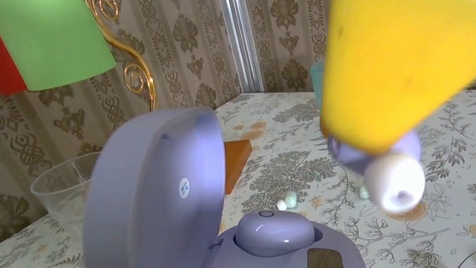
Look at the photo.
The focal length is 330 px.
Q1. Taking the lid as the fixed target, in which direction, right or left, must the earbud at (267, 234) travel within the frame?
A1. left

Q2. Down or up: in the picture, where is the earbud compared with the lid?
A2. down

